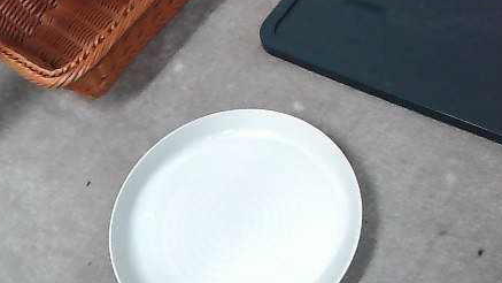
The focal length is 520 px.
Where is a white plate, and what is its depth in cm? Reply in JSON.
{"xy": [236, 227], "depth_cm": 38.1}
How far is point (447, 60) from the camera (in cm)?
38.3
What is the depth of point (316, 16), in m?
0.444
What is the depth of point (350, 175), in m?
0.356
